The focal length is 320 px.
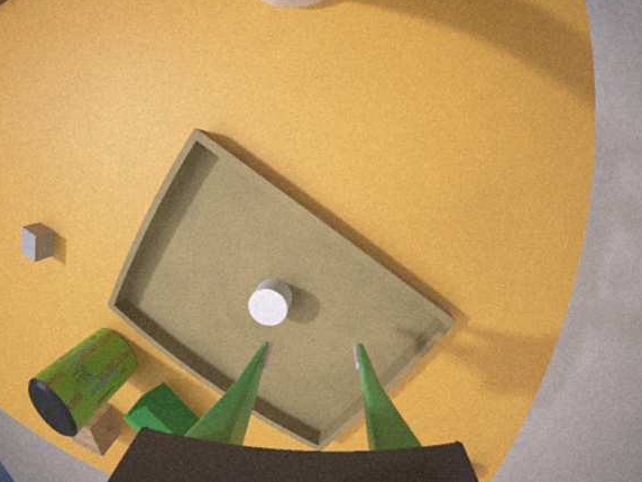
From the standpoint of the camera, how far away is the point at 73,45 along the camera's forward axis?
23.7cm

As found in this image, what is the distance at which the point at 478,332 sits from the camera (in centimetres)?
26.9

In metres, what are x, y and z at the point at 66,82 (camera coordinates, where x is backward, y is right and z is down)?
(-0.247, -0.284, -0.173)

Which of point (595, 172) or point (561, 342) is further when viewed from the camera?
point (561, 342)

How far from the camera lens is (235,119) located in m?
0.25

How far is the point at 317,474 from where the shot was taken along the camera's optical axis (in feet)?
0.23

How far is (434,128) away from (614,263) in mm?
1540

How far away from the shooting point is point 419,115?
23.5 centimetres

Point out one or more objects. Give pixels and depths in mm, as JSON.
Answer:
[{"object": "can", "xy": [82, 381], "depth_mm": 218}, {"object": "block", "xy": [162, 412], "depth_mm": 276}, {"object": "cap", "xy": [271, 302], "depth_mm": 246}, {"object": "tray", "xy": [247, 246], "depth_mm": 265}]

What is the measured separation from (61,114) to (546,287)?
0.54m

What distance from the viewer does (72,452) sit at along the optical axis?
379 millimetres

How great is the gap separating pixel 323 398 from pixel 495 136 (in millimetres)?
289

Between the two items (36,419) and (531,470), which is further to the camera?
(531,470)

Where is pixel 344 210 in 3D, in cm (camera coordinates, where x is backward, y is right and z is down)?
(-25.6, 1.8, -2.4)

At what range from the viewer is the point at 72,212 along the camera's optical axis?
0.28m

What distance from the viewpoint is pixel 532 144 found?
23.0 centimetres

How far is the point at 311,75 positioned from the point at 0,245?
479mm
